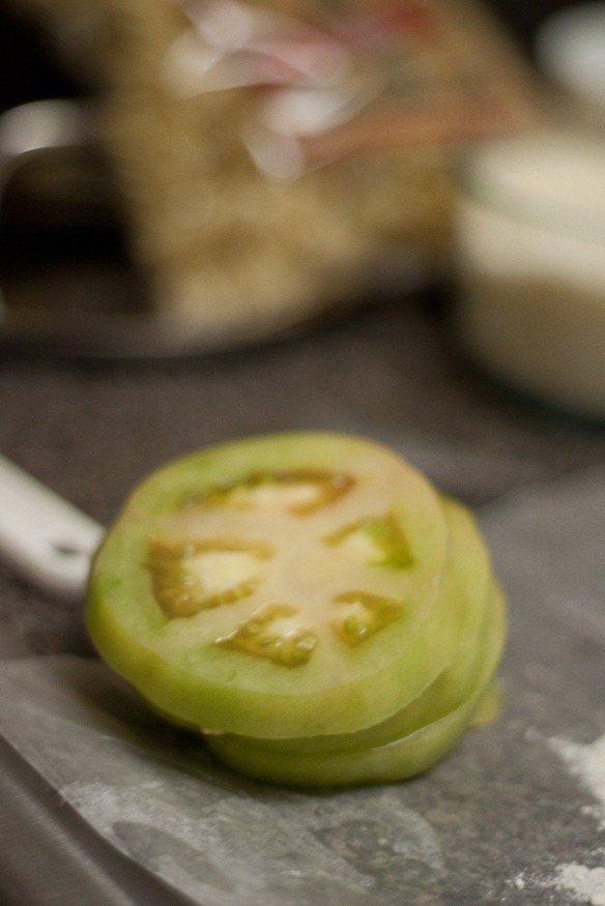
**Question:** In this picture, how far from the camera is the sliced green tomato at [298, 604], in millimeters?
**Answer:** I'd estimate 316 millimeters.

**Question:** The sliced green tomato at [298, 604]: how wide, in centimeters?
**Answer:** roughly 7.3 centimeters

